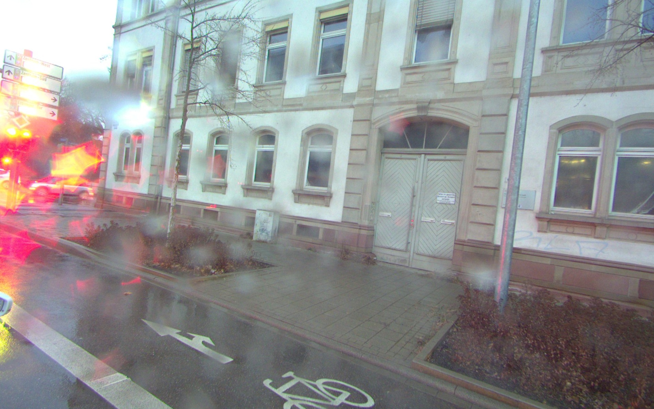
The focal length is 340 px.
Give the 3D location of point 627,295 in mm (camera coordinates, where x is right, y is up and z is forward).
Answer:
(6003, -1571, 6735)

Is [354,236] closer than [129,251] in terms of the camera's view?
No

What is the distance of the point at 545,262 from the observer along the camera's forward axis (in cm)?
748

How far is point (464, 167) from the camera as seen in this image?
8.94m

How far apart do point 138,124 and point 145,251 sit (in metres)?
11.8

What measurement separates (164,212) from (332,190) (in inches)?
348

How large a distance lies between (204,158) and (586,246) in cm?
1289

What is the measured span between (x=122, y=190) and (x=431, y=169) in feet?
49.3

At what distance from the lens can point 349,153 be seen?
10.2 metres

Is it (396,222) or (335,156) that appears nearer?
(396,222)

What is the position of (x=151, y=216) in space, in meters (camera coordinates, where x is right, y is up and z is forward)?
(-7.97, -0.11, 15.11)

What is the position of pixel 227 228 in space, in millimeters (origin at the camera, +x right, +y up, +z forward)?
(-3894, -543, 12889)

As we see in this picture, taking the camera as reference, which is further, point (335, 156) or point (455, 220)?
point (335, 156)

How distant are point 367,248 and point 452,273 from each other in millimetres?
2482

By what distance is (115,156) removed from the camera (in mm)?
17346

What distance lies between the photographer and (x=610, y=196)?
277 inches

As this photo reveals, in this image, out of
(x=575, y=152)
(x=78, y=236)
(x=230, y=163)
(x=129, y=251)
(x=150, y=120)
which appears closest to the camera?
(x=129, y=251)

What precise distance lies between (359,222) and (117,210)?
13336 mm

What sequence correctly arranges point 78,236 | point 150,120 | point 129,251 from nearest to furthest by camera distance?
point 129,251
point 78,236
point 150,120

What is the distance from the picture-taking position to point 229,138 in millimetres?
12934

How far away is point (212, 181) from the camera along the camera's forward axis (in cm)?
1379

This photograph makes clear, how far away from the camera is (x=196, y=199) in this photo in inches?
551

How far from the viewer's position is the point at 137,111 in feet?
53.2
